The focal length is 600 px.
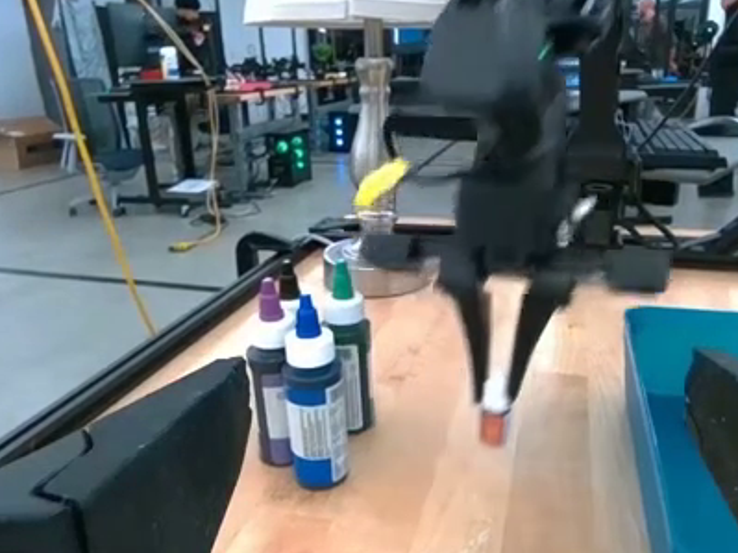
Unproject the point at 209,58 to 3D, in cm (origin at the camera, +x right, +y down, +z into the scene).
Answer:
(-99.2, -137.0, 378.6)

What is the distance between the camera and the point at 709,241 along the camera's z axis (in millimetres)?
680

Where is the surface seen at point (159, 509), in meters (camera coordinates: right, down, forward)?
(-0.026, 0.029, 0.077)

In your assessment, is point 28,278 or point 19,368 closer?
point 19,368

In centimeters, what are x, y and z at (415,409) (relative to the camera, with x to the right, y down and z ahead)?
(3.4, 9.6, 43.2)

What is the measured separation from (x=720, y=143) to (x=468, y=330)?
1019mm

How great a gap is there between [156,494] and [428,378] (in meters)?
0.407

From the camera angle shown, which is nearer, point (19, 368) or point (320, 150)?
point (19, 368)

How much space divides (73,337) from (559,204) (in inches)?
97.76

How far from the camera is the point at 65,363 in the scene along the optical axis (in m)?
2.209

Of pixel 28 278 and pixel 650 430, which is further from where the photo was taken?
pixel 28 278

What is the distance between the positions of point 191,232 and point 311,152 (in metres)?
1.757

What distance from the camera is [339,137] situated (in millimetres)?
5151

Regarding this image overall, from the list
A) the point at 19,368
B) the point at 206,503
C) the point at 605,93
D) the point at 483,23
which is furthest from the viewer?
the point at 19,368

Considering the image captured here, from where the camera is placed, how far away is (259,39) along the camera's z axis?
4757 mm

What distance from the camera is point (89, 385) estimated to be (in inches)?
18.16

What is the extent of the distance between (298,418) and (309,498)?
0.049m

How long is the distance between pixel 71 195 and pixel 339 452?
195.54 inches

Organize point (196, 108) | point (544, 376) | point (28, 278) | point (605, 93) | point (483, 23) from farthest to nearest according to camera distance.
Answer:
point (196, 108) → point (28, 278) → point (605, 93) → point (544, 376) → point (483, 23)

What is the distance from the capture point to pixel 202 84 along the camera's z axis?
363.7 cm

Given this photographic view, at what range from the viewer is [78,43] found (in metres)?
5.046

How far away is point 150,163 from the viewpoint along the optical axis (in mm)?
3780

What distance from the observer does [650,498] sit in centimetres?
28.5
